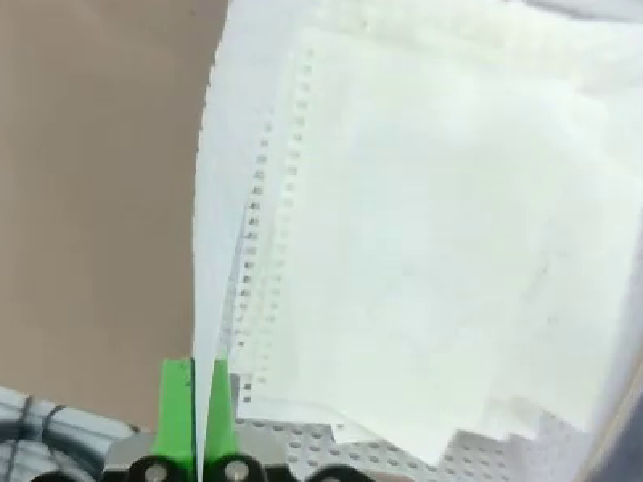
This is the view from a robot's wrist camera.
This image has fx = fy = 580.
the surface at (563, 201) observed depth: 26.7 cm
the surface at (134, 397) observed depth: 37.0 cm
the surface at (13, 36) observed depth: 29.7 cm
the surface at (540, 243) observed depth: 27.5 cm
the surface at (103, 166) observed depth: 32.0 cm
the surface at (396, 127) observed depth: 27.3 cm
